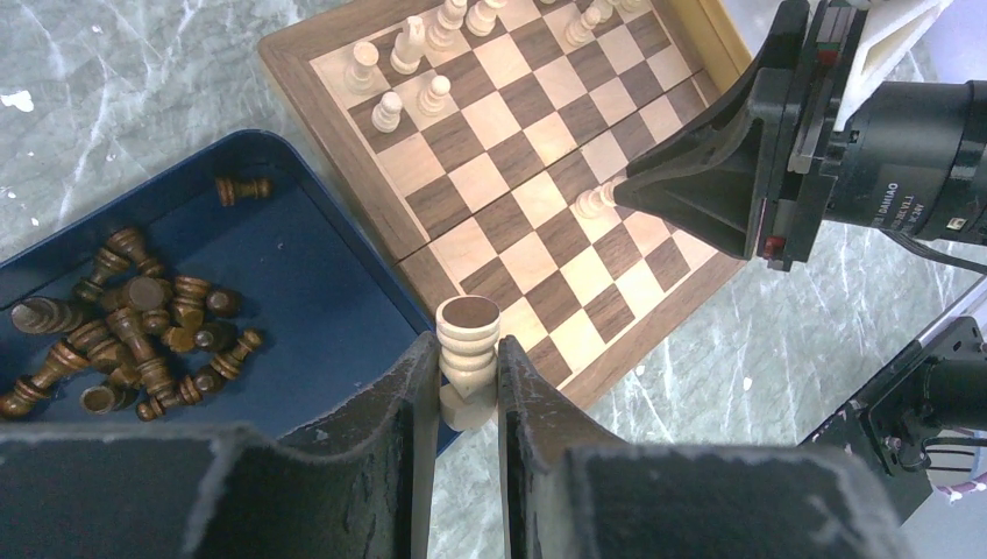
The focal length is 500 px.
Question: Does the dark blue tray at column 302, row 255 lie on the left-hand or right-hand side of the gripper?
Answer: Left.

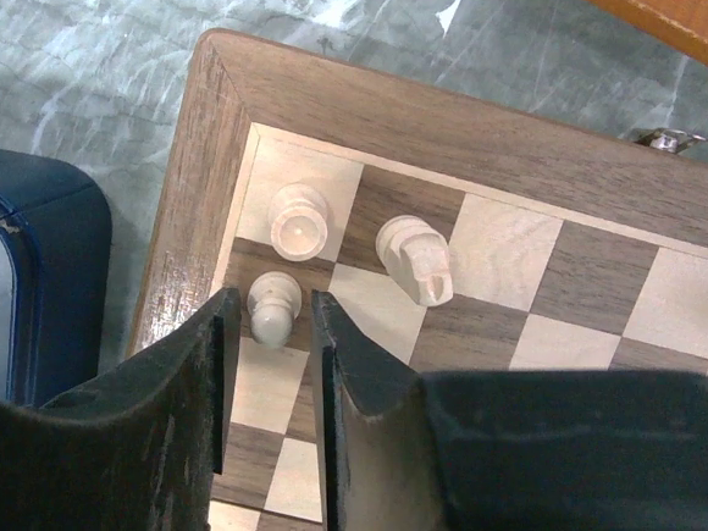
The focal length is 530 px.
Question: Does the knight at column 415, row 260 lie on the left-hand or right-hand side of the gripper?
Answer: Right.

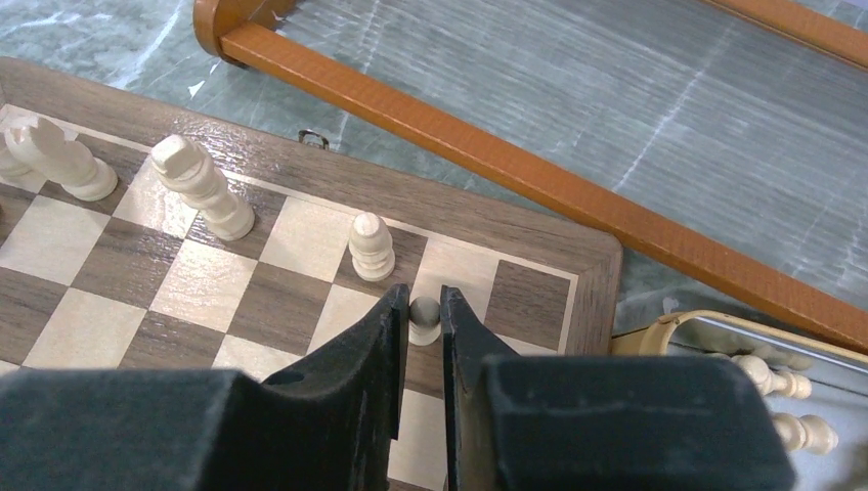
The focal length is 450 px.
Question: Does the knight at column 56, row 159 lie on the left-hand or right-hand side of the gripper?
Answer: Left.

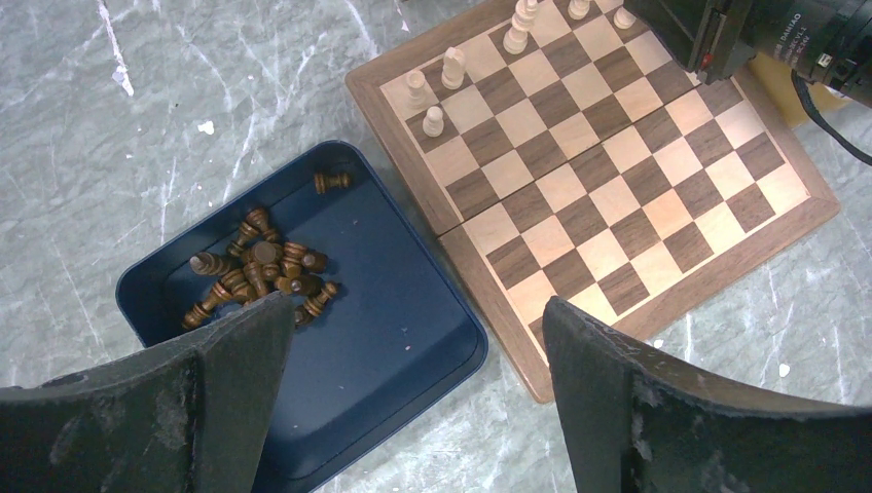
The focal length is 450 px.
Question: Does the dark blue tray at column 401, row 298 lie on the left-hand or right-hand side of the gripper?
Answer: Left.

